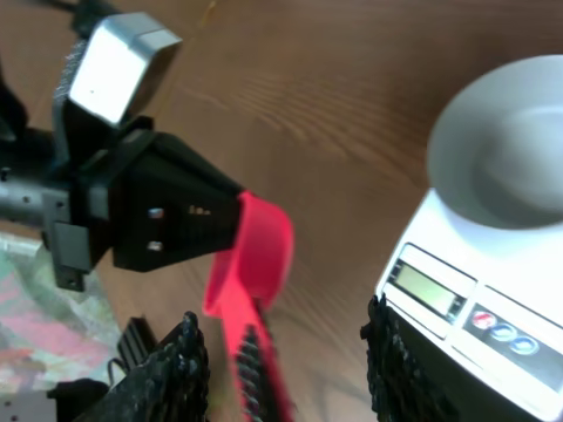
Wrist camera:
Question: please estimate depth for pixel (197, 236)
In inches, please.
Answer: approx. 8.2 inches

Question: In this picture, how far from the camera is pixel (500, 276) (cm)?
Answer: approx. 28.1 centimetres

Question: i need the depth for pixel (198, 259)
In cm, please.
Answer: approx. 58.4 centimetres

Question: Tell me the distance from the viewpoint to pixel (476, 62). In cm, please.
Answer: approx. 36.9 centimetres

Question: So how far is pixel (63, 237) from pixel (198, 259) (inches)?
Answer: approx. 16.6 inches

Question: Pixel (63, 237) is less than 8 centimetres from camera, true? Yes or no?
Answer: no

